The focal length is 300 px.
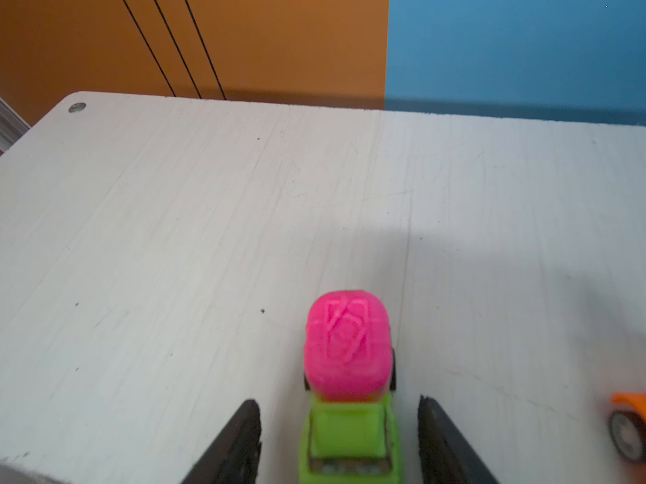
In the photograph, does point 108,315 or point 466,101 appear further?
point 466,101

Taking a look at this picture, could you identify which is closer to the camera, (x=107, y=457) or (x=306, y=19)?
(x=107, y=457)

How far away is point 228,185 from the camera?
169 mm

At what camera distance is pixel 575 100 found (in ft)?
0.93

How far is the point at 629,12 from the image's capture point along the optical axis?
0.742ft

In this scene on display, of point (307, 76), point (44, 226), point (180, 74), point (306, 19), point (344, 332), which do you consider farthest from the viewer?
point (180, 74)

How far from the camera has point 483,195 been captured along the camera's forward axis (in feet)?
0.47

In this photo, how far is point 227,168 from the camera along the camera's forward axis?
177 mm

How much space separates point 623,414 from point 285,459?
104mm

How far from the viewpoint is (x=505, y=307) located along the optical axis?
0.12 m

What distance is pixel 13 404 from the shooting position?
12.1 centimetres

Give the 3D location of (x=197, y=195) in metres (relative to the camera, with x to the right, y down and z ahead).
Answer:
(-0.068, -0.024, 0.168)

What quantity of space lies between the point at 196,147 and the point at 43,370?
0.12 meters

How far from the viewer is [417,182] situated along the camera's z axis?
154 mm

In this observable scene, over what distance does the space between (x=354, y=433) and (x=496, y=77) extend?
0.33m

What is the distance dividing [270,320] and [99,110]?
0.21m

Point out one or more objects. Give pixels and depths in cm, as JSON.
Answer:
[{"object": "lime-green cab", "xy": [349, 431], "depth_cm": 7.5}]

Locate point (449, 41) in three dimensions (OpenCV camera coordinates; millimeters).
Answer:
(117, -174, 274)
